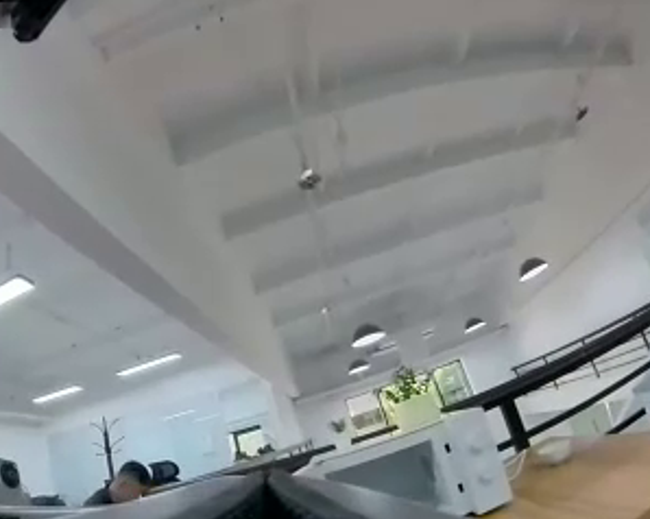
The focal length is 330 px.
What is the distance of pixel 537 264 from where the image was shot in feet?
15.375

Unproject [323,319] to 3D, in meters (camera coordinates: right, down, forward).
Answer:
(-0.007, 1.059, 5.795)

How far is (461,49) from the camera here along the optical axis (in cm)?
285.2

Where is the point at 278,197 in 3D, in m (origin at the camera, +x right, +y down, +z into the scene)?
(-0.521, -0.714, 3.736)

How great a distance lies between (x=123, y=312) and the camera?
3.856 meters

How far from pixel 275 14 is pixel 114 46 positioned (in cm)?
111.4

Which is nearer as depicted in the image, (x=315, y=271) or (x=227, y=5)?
(x=227, y=5)

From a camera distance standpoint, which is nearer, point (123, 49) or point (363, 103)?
point (123, 49)

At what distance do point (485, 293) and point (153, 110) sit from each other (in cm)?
666.8

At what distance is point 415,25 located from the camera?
8.305 ft

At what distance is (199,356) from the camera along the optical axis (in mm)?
5078

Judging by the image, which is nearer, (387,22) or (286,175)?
(387,22)

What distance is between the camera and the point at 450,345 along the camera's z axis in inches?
260.53

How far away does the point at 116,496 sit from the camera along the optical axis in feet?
4.388

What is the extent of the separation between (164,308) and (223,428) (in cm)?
374.7

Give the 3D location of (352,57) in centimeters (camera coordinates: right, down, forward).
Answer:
(26.3, -169.0, 263.8)

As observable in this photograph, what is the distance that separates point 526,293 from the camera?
6.064m

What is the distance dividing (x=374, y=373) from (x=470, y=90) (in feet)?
16.514

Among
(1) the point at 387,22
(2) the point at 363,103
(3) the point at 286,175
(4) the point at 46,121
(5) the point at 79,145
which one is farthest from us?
(3) the point at 286,175

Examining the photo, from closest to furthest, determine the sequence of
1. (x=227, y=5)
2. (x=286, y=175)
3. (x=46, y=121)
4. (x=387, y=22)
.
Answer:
(x=46, y=121)
(x=227, y=5)
(x=387, y=22)
(x=286, y=175)

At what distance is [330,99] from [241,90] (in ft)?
2.672

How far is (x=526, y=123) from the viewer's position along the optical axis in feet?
13.089

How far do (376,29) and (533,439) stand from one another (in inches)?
114.63
